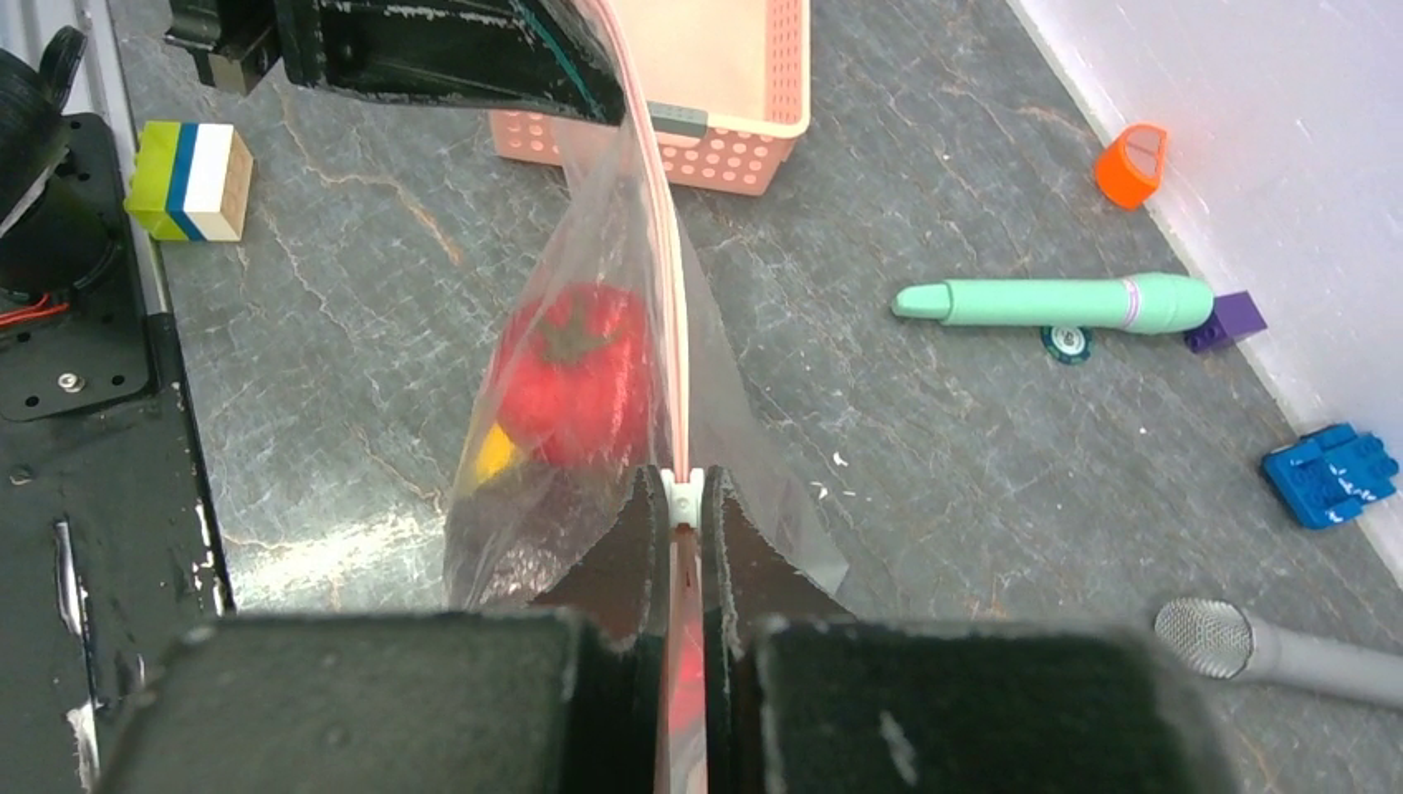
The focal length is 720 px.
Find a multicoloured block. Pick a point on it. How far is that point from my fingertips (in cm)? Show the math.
Where the fingertips would meet: pixel (690, 480), depth ≈ 15.0 cm
Multicoloured block: pixel (187, 199), depth ≈ 41.3 cm
Forward = object depth - fingertip depth = 41.3 - 15.0 = 26.3 cm
Right of the fingertips ≈ -29.6 cm
Down from the fingertips ≈ -13.3 cm
Straight-line distance = √(forward² + right² + down²) = √(26.3² + (-29.6)² + (-13.3)²) = 41.8 cm
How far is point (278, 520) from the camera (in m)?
0.389
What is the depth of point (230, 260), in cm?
43.6
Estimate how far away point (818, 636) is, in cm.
3.4
